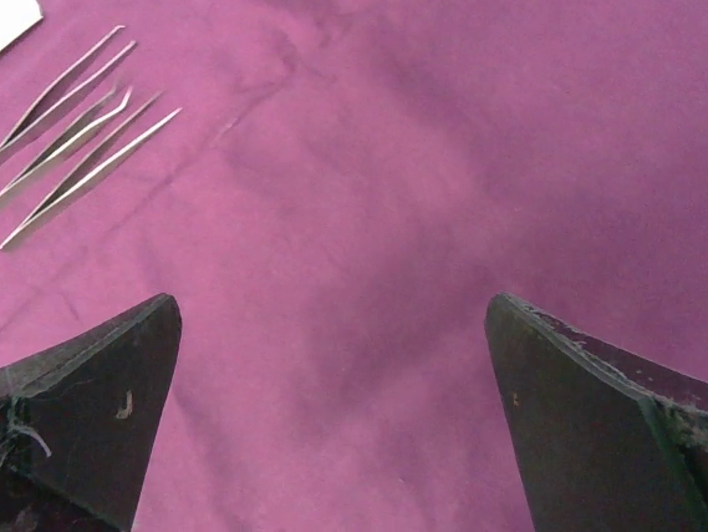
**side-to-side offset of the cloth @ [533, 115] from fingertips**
right by 9.3 cm

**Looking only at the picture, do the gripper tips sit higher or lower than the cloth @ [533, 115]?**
lower

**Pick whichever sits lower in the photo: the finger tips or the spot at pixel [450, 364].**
the spot at pixel [450, 364]

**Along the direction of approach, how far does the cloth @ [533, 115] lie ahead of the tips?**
about 12.3 cm

